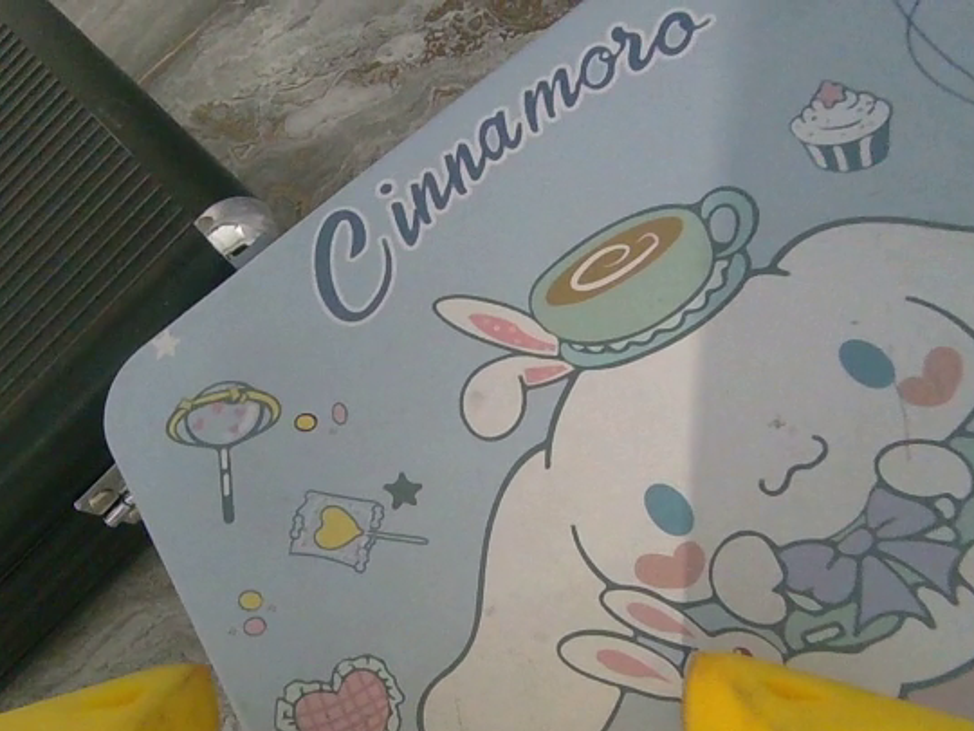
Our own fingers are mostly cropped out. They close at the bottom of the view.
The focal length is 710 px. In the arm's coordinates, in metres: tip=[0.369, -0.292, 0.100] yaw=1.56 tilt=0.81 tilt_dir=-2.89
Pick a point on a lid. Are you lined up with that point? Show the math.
Lid: pixel (572, 453)
Where the gripper would land if lowered vertically: (458, 699)
Error right in the picture ≈ 0.018 m
Error up in the picture ≈ 0.033 m
Picture right, in the arm's axes = (cos(yaw), sin(yaw)) = (cos(1.56), sin(1.56)) = (0.011, 1.000)
Picture up, in the arm's axes = (-sin(yaw), cos(yaw)) = (-1.000, 0.011)
Move = error right × picture right + error up × picture up = 0.018 × (0.011, 1.000) + 0.033 × (-1.000, 0.011) = (-0.033, 0.018) m
Target = tip + move = (0.369, -0.292) + (-0.033, 0.018) = (0.336, -0.274) m
Distance to move = √((-0.033)² + 0.018²) = 0.038 m
Lined up (within 0.02 m)? 0.038 ≥ 0.02, so no
